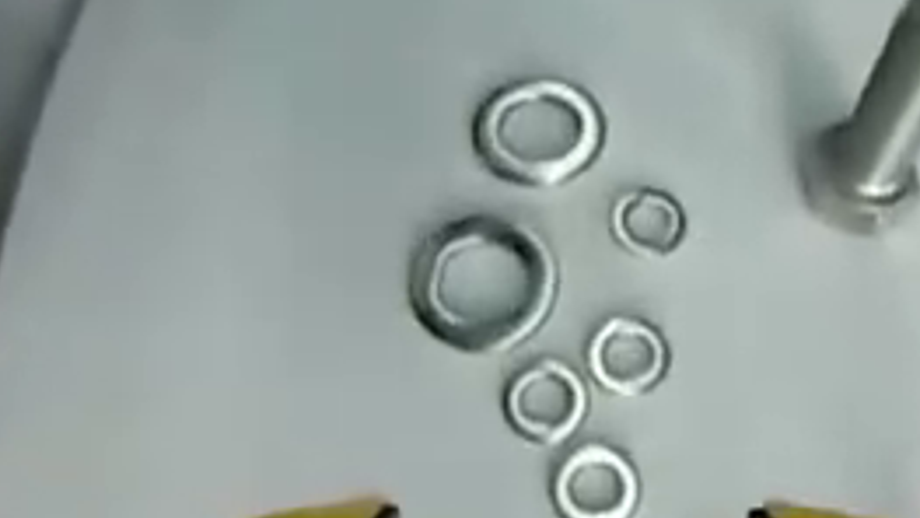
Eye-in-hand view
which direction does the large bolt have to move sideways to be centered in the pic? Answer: left
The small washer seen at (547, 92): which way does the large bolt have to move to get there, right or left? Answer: left
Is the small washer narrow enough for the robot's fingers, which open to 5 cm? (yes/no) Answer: yes
